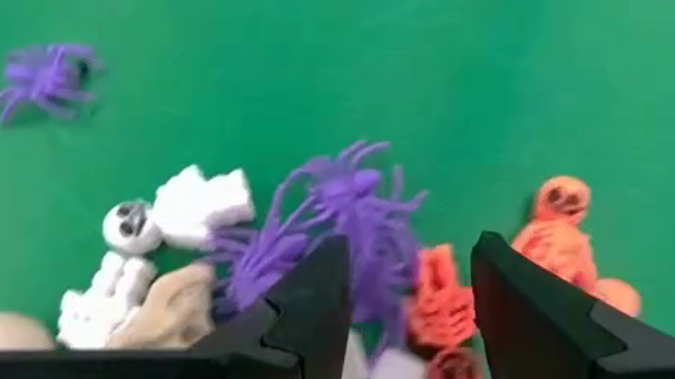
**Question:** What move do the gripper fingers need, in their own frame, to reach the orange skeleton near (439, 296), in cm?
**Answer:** right by 0.8, down by 1.5 and forward by 0.6

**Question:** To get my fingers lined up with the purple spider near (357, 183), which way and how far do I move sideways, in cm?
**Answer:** left by 1.2

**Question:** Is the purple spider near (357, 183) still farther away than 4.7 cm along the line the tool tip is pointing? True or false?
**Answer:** False.

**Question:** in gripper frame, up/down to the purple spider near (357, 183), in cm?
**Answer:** up by 0.5

